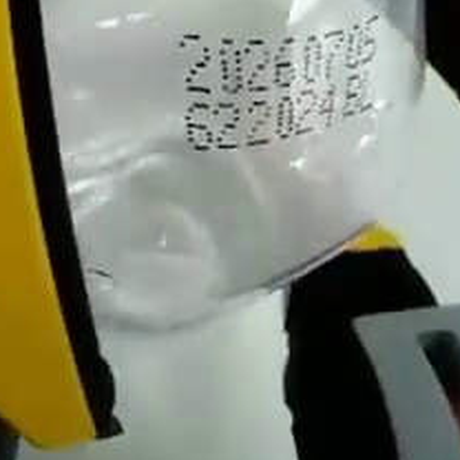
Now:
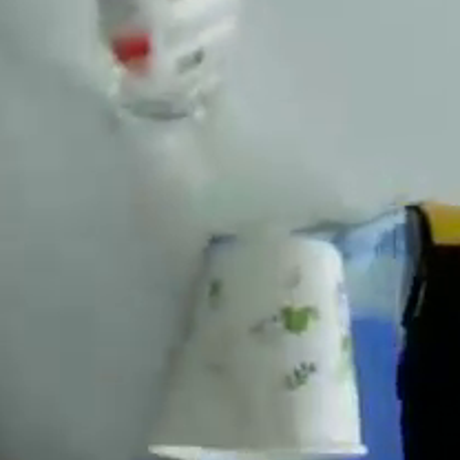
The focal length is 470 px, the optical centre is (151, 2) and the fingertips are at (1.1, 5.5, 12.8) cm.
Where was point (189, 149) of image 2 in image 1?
[164, 383]
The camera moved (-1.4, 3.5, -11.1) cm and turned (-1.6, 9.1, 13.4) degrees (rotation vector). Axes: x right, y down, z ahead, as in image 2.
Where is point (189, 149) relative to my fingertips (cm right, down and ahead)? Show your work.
In image 1: (164, 383)
Lens distortion: too large to triangulate
Depth by eye ≈ 23.8 cm
Right of the camera ≈ 2.0 cm
Down from the camera ≈ 7.7 cm
Offset = (right, down, depth) - fingertips = (2.0, 7.7, 23.8) - (1.1, 5.5, 12.8) = (0.9, 2.2, 11.0) cm
Would closing now pinch that exact spot? no
